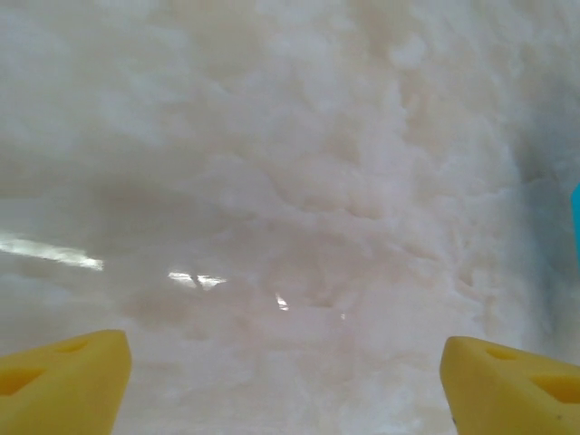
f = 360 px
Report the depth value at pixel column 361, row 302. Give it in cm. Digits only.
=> 16.5
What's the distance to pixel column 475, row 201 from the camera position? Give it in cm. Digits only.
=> 19.5
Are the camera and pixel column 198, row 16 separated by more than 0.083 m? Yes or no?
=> Yes.
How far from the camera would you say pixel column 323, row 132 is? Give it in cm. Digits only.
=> 16.3
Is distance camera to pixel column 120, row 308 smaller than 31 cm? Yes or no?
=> Yes.
